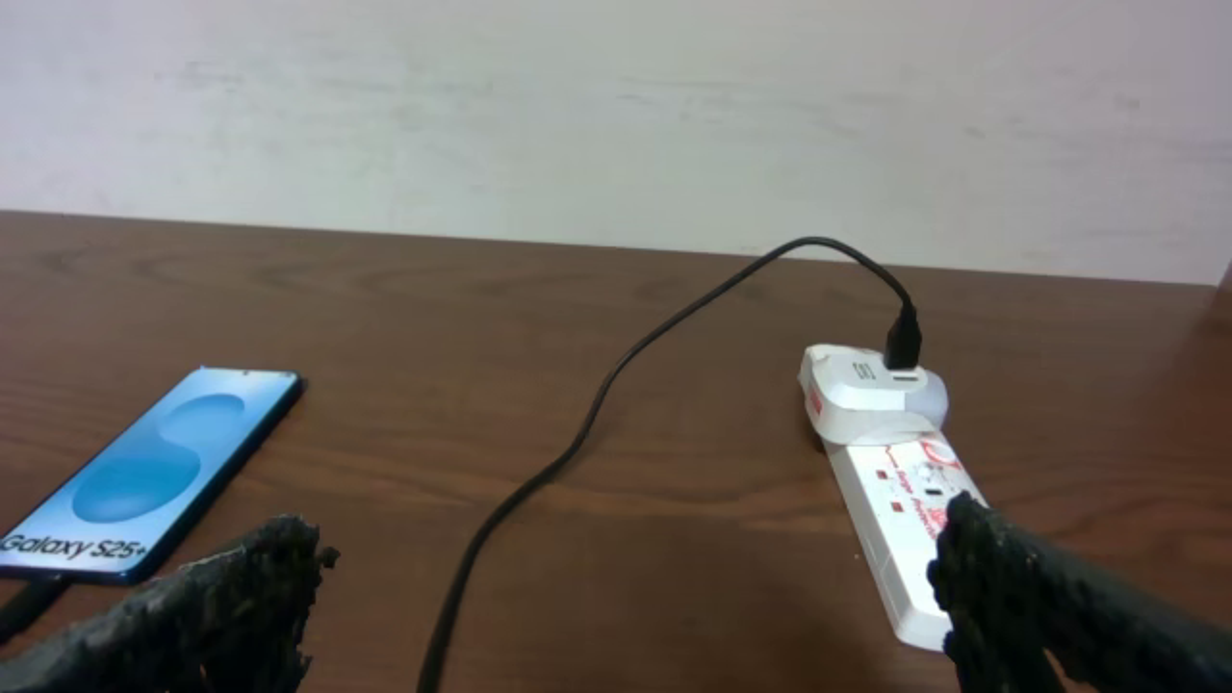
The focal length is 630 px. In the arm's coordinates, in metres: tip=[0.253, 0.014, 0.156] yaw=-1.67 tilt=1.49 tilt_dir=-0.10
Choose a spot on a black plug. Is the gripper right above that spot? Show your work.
Black plug: at (905, 337)
Going straight down, the gripper lands: below the picture
Error right in the picture ≈ 0.169 m
Error up in the picture ≈ 0.245 m
Picture right, in the arm's axes = (cos(yaw), sin(yaw)) = (cos(-1.67), sin(-1.67)) = (-0.099, -0.995)
Picture up, in the arm's axes = (-sin(yaw), cos(yaw)) = (0.995, -0.099)
Move = error right × picture right + error up × picture up = 0.169 × (-0.099, -0.995) + 0.245 × (0.995, -0.099) = (0.227, -0.192) m
Target = tip + move = (0.253, 0.014) + (0.227, -0.192) = (0.480, -0.178) m
Length of the move = √(0.227² + (-0.192)²) = 0.297 m
Lined up (within 0.02 m)? 0.297 ≥ 0.02, so no
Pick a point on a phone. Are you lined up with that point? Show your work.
Phone: at (101, 536)
Going straight down, the gripper lands: below the picture
Error right in the picture ≈ -0.232 m
Error up in the picture ≈ 0.138 m
Picture right, in the arm's axes = (cos(yaw), sin(yaw)) = (cos(-1.67), sin(-1.67)) = (-0.099, -0.995)
Picture up, in the arm's axes = (-sin(yaw), cos(yaw)) = (0.995, -0.099)
Move = error right × picture right + error up × picture up = -0.232 × (-0.099, -0.995) + 0.138 × (0.995, -0.099) = (0.160, 0.217) m
Target = tip + move = (0.253, 0.014) + (0.160, 0.217) = (0.413, 0.231) m
Length of the move = √(0.160² + 0.217²) = 0.270 m
Lined up (within 0.02 m)? 0.270 ≥ 0.02, so no
